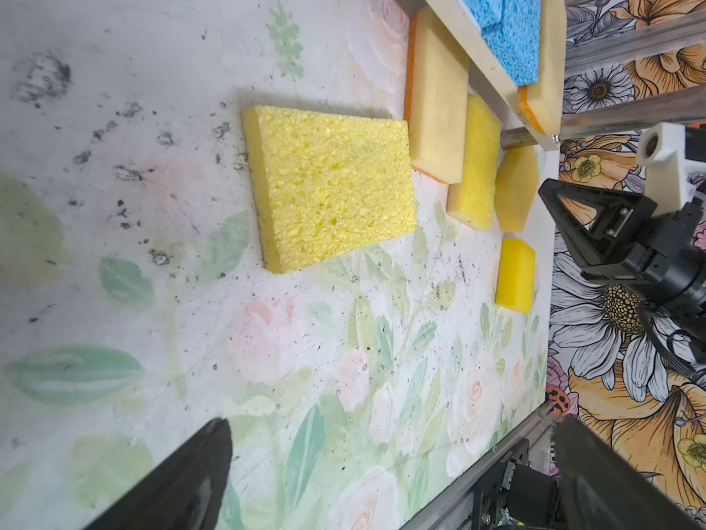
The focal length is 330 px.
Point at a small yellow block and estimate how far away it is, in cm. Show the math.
Pixel: (516, 263)
Opposite edges: (512, 310), (520, 240)
Size in the image = √((520 − 512)² + (310 − 240)²) = 70 px
Real size ≈ 8.7 cm
Distance = focal length × real size ÷ size in the image = 330 × 8.7 ÷ 70 = 41.0 cm
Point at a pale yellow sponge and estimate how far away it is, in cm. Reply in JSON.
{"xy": [329, 164], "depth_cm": 18.9}
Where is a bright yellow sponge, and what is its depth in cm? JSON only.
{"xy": [470, 201], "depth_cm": 32.6}
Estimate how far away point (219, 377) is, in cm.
15.9
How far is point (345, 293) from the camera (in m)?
0.223
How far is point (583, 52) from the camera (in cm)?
74.8
